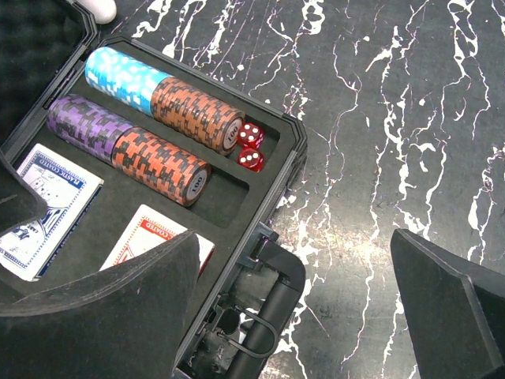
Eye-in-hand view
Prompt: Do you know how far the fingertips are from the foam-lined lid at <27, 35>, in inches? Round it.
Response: Approx. 12 inches

